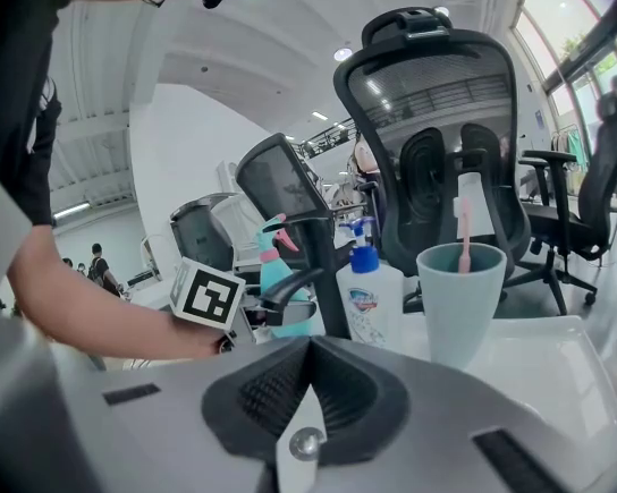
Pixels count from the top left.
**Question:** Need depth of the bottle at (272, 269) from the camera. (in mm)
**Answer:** 270

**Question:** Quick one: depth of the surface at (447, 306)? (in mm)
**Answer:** 116

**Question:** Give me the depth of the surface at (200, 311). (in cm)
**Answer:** 16.5

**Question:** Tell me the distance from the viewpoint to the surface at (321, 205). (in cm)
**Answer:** 68.0

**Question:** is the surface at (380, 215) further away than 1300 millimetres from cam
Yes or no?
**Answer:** No

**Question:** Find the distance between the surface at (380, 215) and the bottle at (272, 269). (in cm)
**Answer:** 59.3

